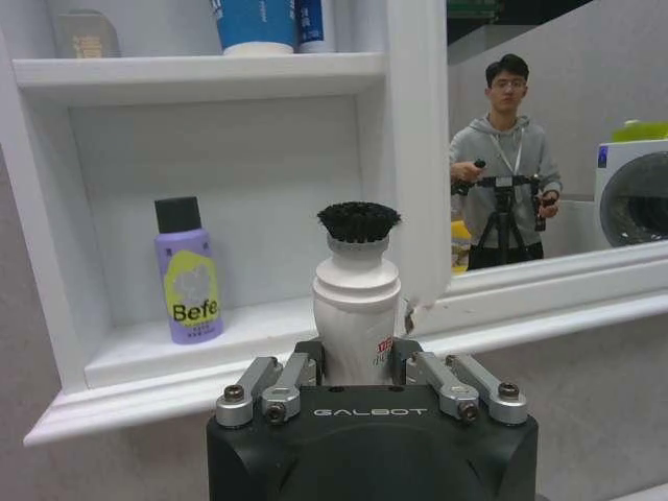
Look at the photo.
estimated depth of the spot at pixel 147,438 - 0.434 m
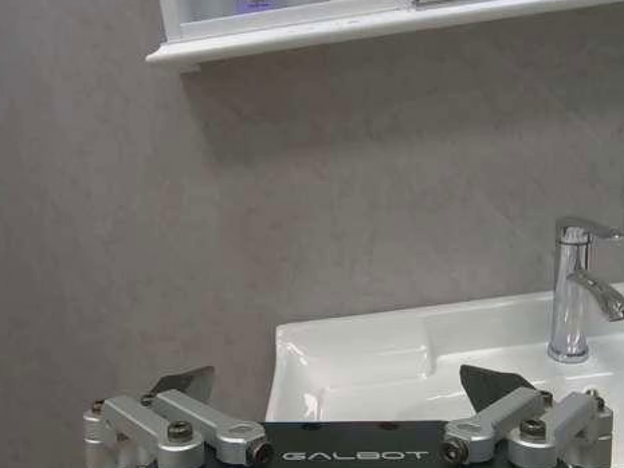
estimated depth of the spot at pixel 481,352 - 0.742 m
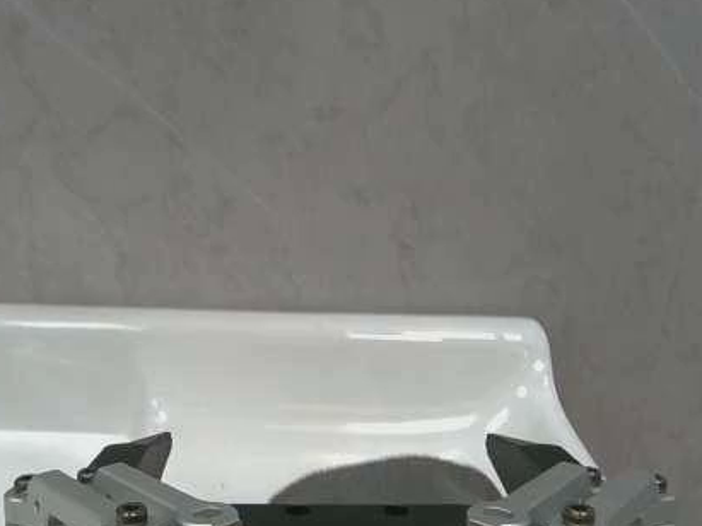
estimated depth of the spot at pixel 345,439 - 0.346 m
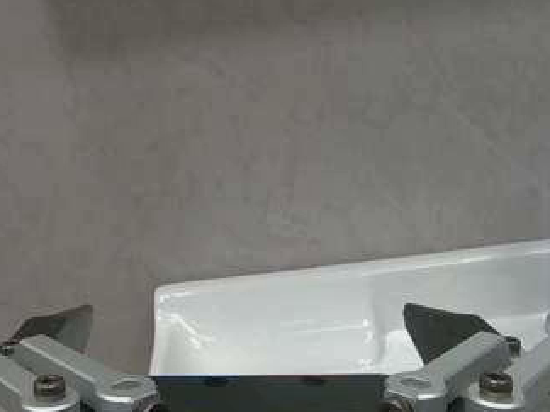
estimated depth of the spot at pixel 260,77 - 0.622 m
